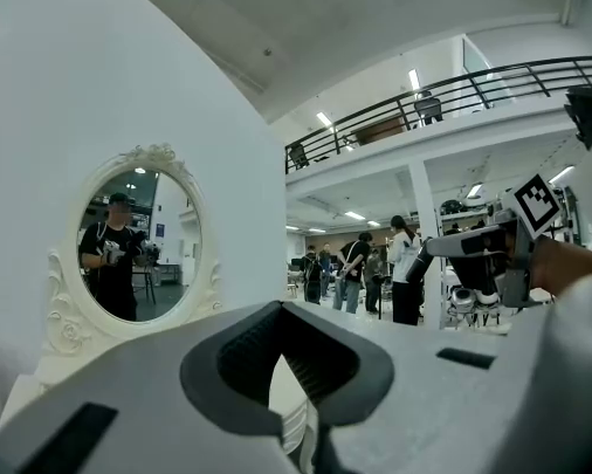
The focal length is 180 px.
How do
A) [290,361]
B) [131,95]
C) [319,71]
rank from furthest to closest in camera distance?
[319,71] → [131,95] → [290,361]

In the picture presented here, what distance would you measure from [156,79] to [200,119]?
29.5cm

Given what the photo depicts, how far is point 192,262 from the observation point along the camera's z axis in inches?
25.93

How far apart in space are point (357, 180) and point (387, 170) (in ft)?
1.93

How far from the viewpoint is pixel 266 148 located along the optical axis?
108.1 cm

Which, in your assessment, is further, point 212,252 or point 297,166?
point 297,166

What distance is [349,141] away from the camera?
3.05 meters

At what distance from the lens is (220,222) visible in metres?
0.76

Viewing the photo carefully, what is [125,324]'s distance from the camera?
398 millimetres

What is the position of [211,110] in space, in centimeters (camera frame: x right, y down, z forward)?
(-43.3, -65.7, 71.6)

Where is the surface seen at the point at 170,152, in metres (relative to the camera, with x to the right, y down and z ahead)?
(-0.472, -0.314, 0.521)

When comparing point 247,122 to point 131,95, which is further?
point 247,122

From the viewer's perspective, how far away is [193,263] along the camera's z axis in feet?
2.17

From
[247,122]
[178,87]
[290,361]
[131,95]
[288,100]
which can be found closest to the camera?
[290,361]

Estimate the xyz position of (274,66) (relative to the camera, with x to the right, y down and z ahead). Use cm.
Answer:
(-42.6, -419.5, 317.9)

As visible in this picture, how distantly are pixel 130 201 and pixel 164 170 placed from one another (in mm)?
176

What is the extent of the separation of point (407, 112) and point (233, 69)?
4197mm

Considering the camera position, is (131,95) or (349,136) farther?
(349,136)

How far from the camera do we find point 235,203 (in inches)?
33.06

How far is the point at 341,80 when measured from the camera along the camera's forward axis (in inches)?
115.85

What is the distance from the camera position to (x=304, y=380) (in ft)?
0.29

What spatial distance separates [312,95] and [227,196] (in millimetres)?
4106

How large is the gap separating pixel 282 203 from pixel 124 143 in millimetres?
947
